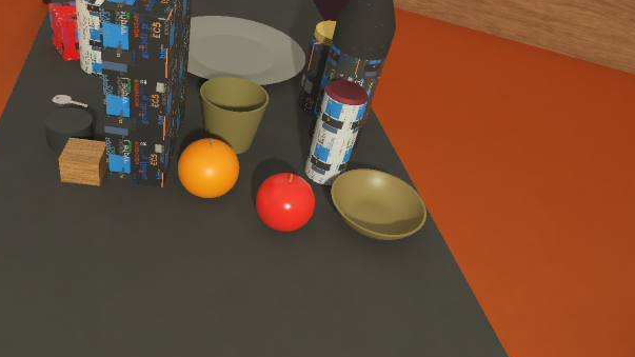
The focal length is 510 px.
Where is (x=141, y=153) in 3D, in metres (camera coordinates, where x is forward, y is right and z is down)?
(0.565, -0.200, -0.029)

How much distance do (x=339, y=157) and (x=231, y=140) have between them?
5.65 inches

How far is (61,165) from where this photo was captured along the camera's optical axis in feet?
1.824

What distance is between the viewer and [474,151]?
251.6 centimetres

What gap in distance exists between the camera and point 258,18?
103.5cm

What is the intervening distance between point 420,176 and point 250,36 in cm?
145.7

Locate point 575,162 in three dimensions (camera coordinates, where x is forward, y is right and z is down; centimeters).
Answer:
(263.5, 130.3, -8.3)

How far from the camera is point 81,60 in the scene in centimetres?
73.6

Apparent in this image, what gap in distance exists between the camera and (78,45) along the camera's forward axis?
759 millimetres

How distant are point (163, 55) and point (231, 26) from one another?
49.5 centimetres

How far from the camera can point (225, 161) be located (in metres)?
0.570

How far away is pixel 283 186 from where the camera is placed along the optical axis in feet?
1.819

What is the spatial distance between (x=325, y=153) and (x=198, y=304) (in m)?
0.244

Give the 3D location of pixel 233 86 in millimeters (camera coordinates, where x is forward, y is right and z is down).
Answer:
(688, -117, -126)

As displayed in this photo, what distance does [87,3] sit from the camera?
2.193 feet

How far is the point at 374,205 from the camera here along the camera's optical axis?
0.653 m
